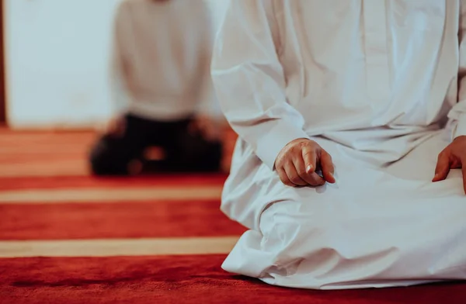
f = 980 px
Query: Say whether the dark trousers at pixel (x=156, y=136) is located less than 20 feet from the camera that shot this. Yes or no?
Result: yes
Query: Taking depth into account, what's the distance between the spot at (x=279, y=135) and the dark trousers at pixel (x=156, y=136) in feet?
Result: approx 6.0 feet
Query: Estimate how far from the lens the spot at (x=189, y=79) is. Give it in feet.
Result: Roughly 14.1 feet from the viewpoint.
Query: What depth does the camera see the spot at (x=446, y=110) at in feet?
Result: The camera is 8.6 feet from the spot at (x=446, y=110).
